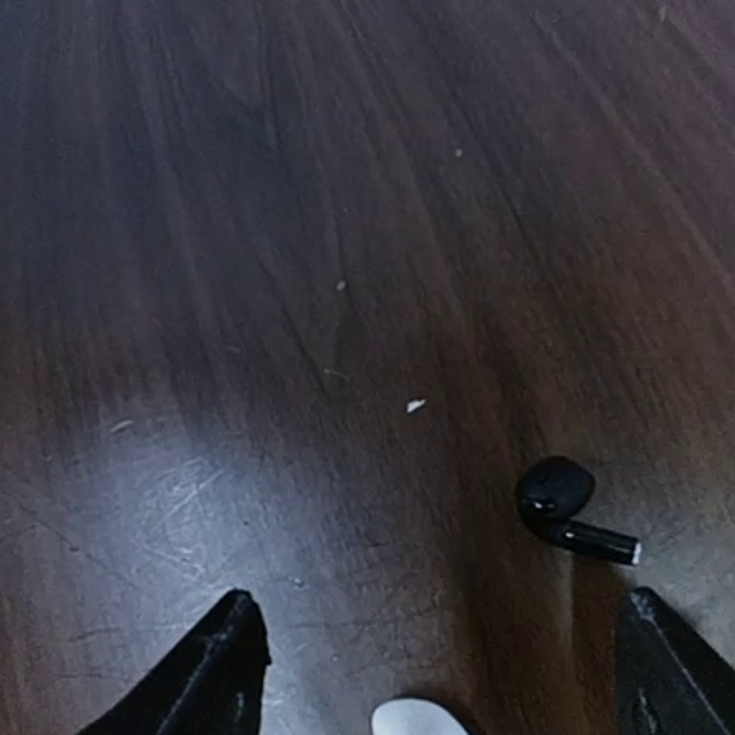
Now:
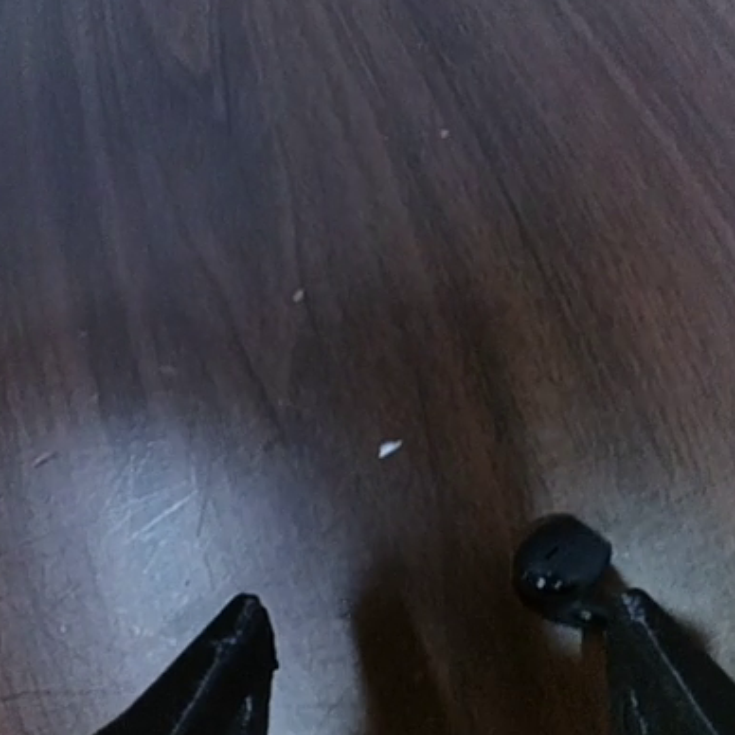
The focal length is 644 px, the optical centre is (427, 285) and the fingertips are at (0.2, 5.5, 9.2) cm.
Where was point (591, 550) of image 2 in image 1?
[578, 482]
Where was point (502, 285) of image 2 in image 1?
[507, 273]
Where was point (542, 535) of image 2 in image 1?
[539, 470]
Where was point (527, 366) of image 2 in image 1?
[526, 338]
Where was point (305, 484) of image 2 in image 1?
[347, 436]
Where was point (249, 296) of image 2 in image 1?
[299, 287]
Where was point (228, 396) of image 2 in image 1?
[283, 368]
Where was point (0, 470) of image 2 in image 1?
[81, 438]
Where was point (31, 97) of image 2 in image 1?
[100, 128]
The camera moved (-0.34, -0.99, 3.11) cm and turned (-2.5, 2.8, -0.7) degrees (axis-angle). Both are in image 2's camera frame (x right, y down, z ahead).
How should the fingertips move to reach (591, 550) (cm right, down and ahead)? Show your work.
Same point in image 1: (578, 482)
Lens distortion: too large to triangulate
Estimated depth ≈ 10.3 cm
Right of the camera ≈ 2.8 cm
Down from the camera ≈ 4.6 cm
From the fingertips = (right, down, depth) − fingertips = (2.8, 4.6, 10.3) − (0.2, 5.5, 9.2) = (2.6, -0.9, 1.1) cm
Would the fingertips close on that exact spot? maybe
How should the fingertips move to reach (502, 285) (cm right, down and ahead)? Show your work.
Same point in image 1: (507, 273)
Lens distortion: small
Without the rotation = (507, 273) rotated by (2.5, -2.8, 0.7) degrees = (476, 246)
Parallax in y = 246 − 285 = -39 px
Pixels from centre = 246 − 285 = -39 px
Depth = (focal length × move down − pixels from centre × move ahead) ÷ parallax = (644 × (-0.99) − (-39) × 3.11) ÷ (-39) = (-637.56 − (-121.29)) ÷ (-39) = -516.27 ÷ (-39) = 13.2 cm
Right of the camera = (x − centre x) × depth ÷ focal length = (502 − 427) × 13.2 ÷ 644 = 1.5 cm
Down from the camera = (y − centre y) × depth ÷ focal length = (285 − 285) × 13.2 ÷ 644 = 0.0 cm
From the fingertips = (right, down, depth) − fingertips = (1.5, 0.0, 13.2) − (0.2, 5.5, 9.2) = (1.3, -5.5, 4.0) cm
Would the fingertips close on that exact spot? no
